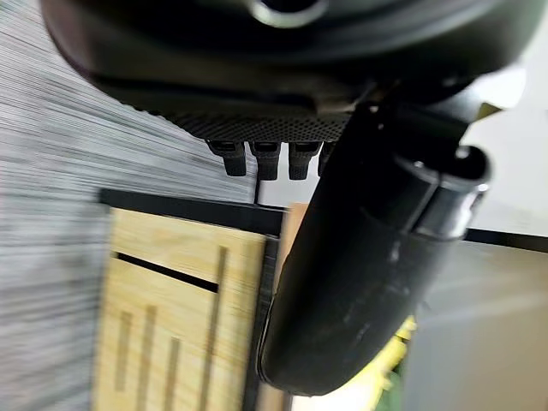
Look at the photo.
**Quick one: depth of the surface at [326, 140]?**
~8.6cm

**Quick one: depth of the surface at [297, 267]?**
~6.1cm

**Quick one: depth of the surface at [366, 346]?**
~6.4cm

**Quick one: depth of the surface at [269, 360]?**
~7.5cm

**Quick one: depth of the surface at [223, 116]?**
~6.6cm

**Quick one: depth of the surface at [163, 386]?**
~49.5cm

